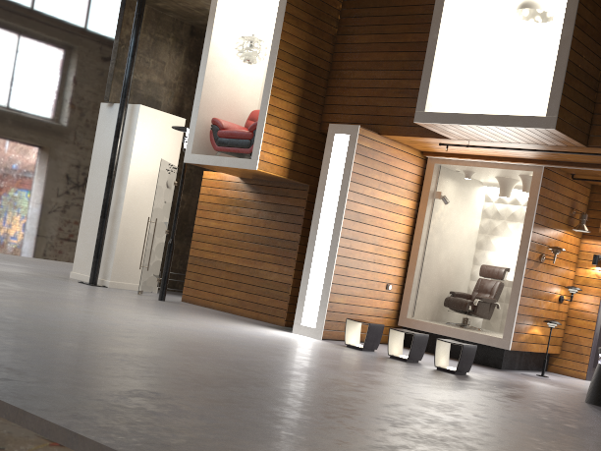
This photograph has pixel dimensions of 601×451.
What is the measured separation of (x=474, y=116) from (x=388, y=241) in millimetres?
3119

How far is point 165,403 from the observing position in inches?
224

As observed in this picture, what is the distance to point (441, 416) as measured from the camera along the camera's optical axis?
7.08 metres

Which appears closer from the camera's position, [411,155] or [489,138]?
[489,138]

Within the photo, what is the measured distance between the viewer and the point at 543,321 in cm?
1255

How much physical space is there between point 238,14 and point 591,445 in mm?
9466

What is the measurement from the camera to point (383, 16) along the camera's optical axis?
13085 mm

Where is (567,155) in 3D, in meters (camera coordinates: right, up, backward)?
(3.54, 0.93, -11.42)

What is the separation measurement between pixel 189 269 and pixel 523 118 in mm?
6982

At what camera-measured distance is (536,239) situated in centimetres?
1243

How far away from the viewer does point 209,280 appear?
579 inches

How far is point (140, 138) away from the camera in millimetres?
15587

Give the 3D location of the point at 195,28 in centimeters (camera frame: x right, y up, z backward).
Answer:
(-196, 372, -1718)

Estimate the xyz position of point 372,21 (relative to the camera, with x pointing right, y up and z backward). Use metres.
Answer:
(1.08, 3.03, -13.18)

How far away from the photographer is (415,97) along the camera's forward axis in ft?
40.8

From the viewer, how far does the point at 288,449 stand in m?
4.90

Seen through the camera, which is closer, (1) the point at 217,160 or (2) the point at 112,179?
(1) the point at 217,160

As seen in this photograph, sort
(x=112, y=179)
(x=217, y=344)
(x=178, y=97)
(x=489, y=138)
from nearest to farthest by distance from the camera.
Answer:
(x=217, y=344) → (x=489, y=138) → (x=112, y=179) → (x=178, y=97)

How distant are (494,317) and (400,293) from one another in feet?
6.22

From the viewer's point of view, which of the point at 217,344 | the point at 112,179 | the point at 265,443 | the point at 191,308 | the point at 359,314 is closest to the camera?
the point at 265,443

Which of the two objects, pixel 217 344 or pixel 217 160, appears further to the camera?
pixel 217 160

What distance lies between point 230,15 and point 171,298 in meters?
4.93

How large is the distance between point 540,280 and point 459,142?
8.03 feet
